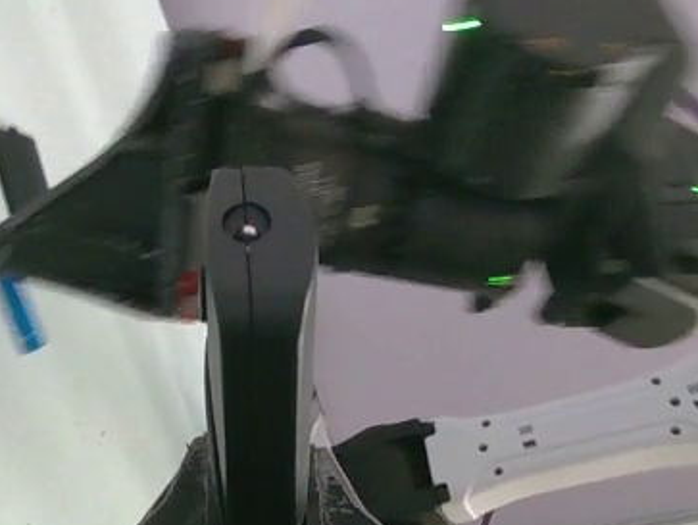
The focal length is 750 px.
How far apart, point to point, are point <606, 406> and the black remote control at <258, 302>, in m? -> About 0.450 m.
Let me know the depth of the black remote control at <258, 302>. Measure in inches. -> About 3.4 in.
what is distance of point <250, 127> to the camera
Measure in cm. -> About 26.1 cm.
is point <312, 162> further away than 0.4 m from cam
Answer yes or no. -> No.
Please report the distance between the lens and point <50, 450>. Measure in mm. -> About 334 mm.
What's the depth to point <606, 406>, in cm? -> About 49.1 cm.
